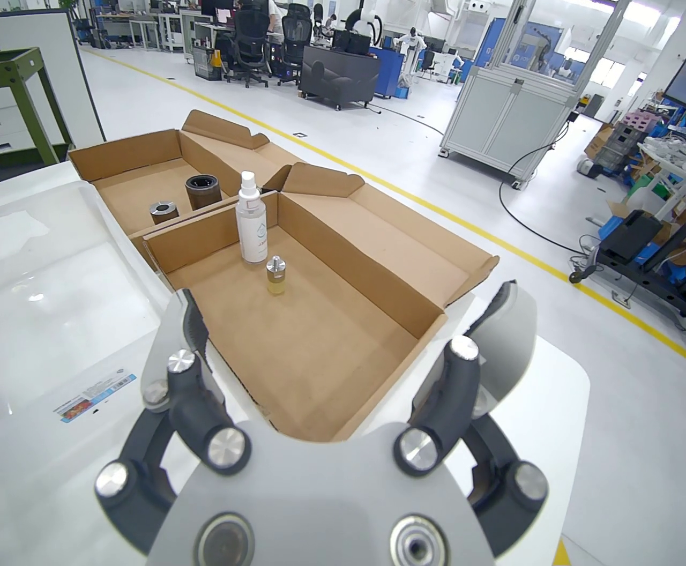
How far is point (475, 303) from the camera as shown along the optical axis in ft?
1.406

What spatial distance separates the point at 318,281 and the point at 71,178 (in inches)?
22.46

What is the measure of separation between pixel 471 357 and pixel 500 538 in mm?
44

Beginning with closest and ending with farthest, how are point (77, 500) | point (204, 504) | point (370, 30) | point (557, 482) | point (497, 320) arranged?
point (204, 504), point (497, 320), point (77, 500), point (557, 482), point (370, 30)

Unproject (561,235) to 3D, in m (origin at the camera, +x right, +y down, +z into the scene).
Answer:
(1.799, -0.301, 1.936)

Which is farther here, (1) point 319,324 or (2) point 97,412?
(1) point 319,324

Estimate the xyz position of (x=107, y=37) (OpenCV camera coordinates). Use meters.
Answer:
(-4.470, -4.639, 4.459)

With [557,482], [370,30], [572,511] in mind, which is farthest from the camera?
[370,30]

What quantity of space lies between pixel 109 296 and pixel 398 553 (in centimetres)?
43.2

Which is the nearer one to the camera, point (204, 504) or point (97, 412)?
point (204, 504)

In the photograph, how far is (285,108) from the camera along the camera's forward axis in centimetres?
311.7

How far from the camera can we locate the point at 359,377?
1.005ft

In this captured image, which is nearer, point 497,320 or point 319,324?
point 497,320

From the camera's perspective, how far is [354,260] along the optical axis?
0.381 meters

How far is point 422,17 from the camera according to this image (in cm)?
549.7

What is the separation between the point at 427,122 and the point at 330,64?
164.6 cm

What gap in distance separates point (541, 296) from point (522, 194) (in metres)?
1.486

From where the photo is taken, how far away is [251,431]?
0.199ft

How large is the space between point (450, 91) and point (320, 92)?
15.677 feet

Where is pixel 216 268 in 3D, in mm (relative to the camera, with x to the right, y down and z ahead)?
(-182, -8, 389)

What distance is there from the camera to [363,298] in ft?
1.277

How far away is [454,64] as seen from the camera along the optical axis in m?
6.395

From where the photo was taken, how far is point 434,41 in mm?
6056
